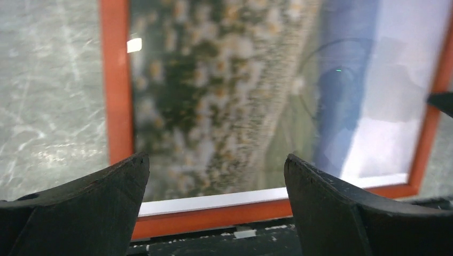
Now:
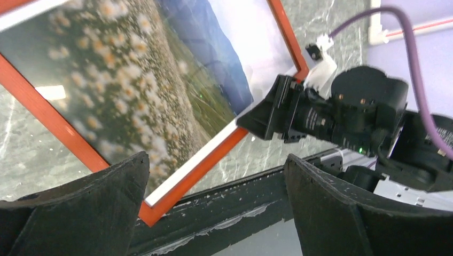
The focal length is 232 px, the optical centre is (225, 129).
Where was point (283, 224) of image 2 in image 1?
out of view
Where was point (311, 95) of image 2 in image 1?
out of view
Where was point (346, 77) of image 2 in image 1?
moved
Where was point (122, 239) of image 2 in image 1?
on the gripper
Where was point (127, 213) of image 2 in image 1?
on the gripper
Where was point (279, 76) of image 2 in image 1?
out of view
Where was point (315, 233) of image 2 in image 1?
on the gripper
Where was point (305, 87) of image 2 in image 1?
out of view
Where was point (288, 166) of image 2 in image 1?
on the gripper
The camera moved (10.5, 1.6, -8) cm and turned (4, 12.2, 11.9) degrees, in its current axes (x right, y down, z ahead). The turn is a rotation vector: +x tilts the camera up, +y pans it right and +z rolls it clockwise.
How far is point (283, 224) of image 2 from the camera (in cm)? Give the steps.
In image 1: out of view, so can't triangulate
Depth by eye: about 52.3 cm
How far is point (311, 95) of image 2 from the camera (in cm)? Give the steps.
In image 1: out of view, so can't triangulate
Depth by eye: about 32.8 cm
